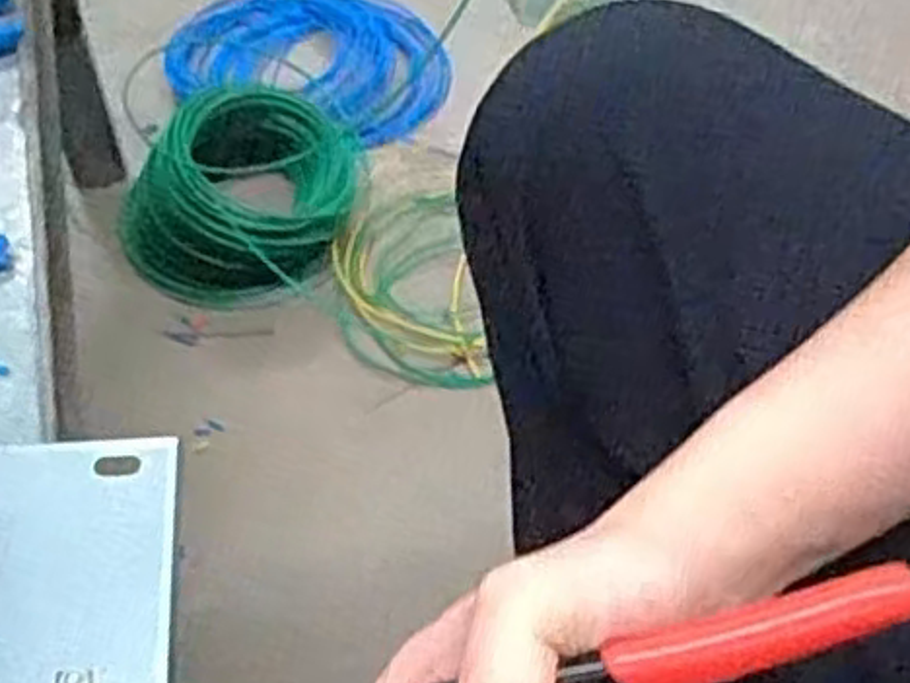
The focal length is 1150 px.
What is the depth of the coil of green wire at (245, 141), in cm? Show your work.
Edge pixels: (124, 195), (358, 195)
Real span ≈ 22.3 cm
Span in the image = 358 - 124 = 234 px
Depth = focal length · real span / span in the image = 1150 · 22.3 / 234 = 109.6 cm
